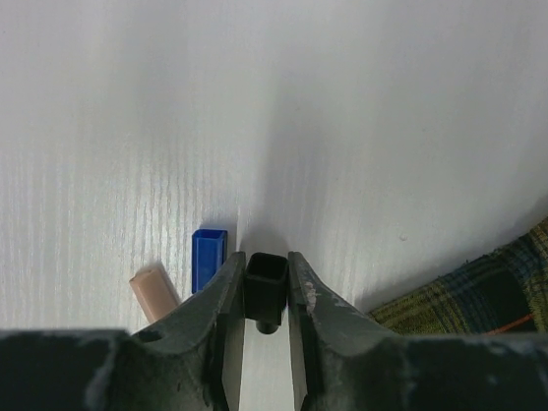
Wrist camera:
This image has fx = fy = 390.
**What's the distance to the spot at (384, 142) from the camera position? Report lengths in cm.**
14.2

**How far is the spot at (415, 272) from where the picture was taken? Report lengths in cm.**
15.2

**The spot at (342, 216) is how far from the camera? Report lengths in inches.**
5.8

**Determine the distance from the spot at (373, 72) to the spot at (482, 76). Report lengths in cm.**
3.9

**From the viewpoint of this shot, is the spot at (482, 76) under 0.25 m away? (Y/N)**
Y.

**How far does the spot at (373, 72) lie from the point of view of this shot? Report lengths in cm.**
13.8

